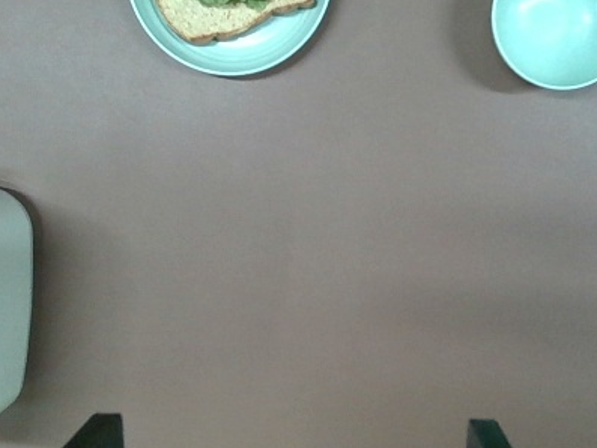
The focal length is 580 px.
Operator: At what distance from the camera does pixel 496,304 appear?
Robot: Approx. 24.1 in
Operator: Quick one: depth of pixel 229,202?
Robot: Approx. 24.3 in
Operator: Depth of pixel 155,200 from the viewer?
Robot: Approx. 24.5 in
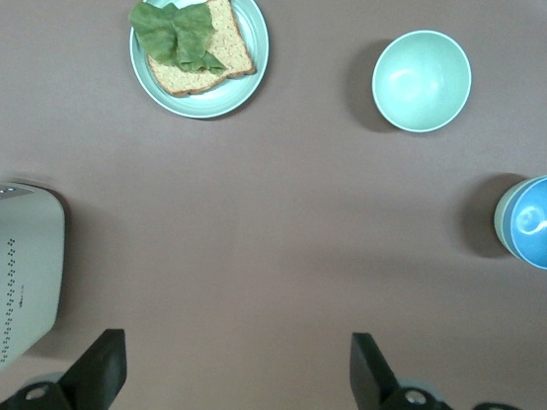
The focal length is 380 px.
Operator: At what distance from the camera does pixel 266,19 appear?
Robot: Approx. 22.2 in
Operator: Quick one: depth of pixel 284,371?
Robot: Approx. 25.4 in
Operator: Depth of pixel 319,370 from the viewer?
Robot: Approx. 25.4 in
